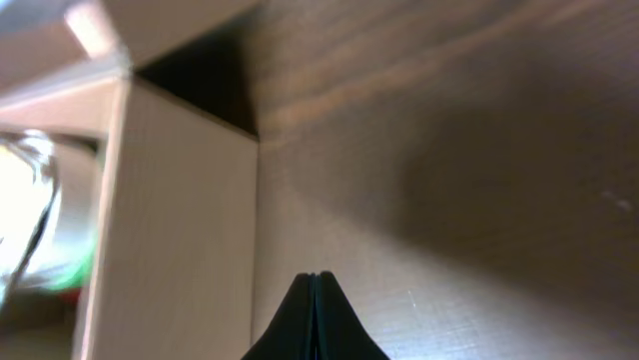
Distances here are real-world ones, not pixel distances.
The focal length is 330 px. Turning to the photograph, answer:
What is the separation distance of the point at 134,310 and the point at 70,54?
0.320 meters

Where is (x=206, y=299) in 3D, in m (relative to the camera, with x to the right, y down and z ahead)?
(-0.056, 0.061, 0.164)

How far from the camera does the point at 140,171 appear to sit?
139 millimetres

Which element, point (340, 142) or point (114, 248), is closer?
point (114, 248)

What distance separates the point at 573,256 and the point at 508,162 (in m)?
0.048

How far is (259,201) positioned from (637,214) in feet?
0.604

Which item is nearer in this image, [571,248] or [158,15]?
[571,248]

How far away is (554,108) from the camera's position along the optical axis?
14.9cm

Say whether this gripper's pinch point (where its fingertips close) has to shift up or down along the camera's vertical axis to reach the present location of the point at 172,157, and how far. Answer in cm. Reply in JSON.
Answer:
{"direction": "up", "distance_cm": 4.5}

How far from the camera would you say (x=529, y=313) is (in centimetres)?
13.9

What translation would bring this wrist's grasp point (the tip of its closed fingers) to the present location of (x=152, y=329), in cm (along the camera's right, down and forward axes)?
(-6.9, 2.8, 4.0)

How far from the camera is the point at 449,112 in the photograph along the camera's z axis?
0.552ft

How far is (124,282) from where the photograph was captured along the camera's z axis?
0.127 m

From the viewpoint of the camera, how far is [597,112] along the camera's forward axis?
14.2 cm

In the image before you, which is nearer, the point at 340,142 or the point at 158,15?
the point at 340,142

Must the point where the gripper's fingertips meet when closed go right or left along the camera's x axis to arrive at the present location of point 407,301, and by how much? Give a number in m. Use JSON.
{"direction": "right", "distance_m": 0.046}

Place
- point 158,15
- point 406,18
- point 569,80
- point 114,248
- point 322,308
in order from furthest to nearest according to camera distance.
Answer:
point 158,15
point 406,18
point 569,80
point 114,248
point 322,308

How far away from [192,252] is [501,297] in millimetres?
146

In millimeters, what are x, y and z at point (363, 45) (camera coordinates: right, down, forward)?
(29, -81, 196)

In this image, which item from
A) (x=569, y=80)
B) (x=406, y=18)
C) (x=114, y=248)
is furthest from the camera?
(x=406, y=18)

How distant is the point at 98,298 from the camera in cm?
11.8

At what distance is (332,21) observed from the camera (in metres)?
0.208

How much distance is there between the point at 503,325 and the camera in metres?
0.143

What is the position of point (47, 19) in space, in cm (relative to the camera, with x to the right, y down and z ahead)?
(-28.2, -16.6, 33.6)

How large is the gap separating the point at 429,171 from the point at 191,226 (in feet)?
0.407

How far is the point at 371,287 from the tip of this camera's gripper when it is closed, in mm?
83

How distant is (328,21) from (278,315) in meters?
0.194
